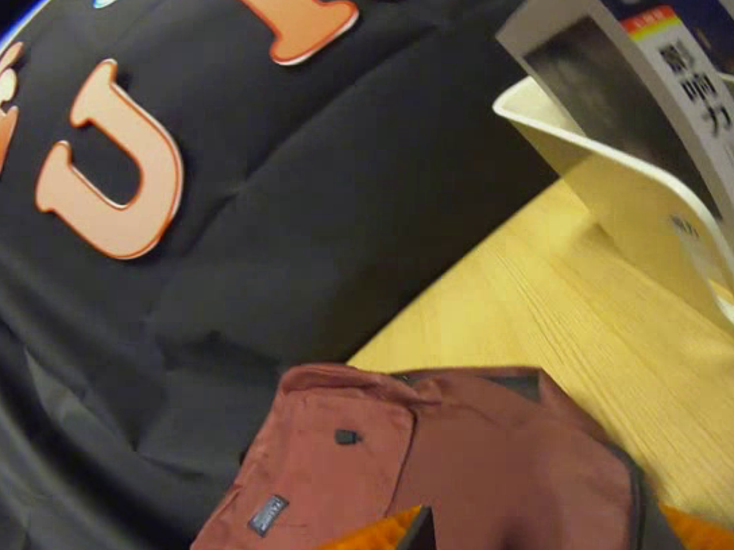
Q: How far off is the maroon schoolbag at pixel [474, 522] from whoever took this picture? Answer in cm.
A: 20.0
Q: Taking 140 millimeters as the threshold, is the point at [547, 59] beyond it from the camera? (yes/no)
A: Yes.
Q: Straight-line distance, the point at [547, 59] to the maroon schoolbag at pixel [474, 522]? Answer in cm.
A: 32.2
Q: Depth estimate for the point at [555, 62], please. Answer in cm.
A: 22.0
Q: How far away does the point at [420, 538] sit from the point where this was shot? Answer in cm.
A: 11.8
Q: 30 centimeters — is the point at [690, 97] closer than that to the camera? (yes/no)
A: Yes.
